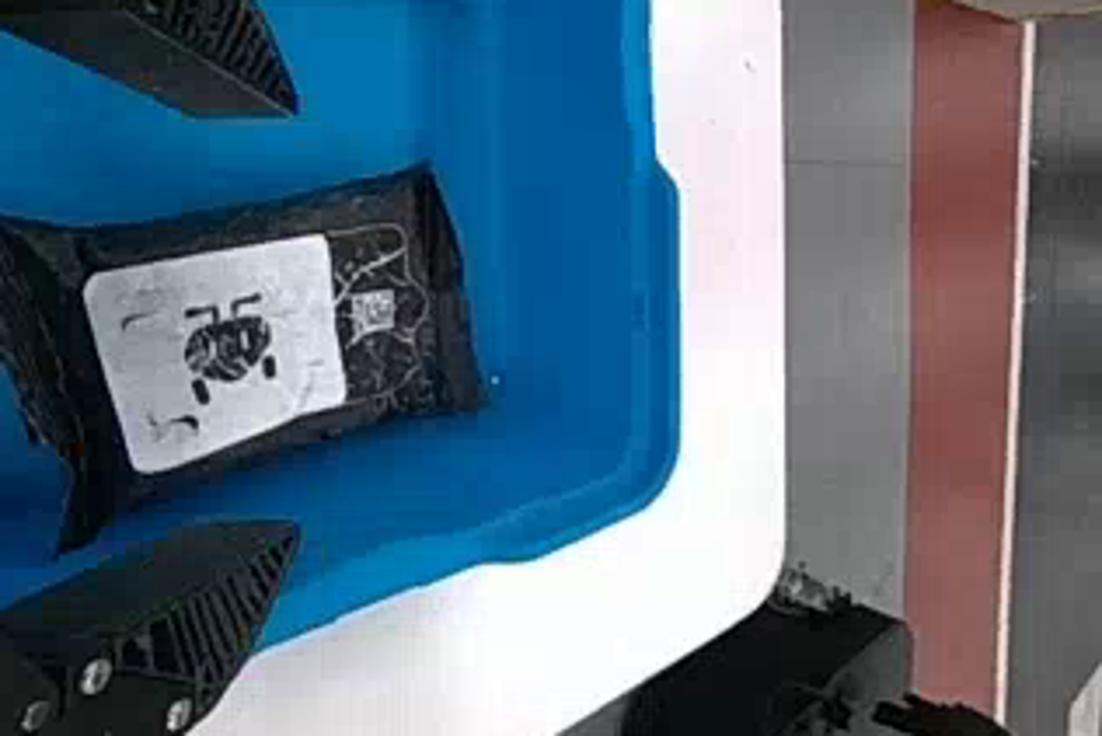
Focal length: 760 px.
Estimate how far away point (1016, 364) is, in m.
2.878
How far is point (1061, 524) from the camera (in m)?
3.439
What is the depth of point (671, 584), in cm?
41.4
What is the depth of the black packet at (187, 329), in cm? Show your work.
Real span ≈ 13.3 cm
Opposite edges: (14, 388), (454, 241)
Apparent span = √((454 − 14)² + (388 − 241)²) = 464 px
Distance = focal length × real span / apparent span = 760 × 13.3 / 464 = 21.8 cm
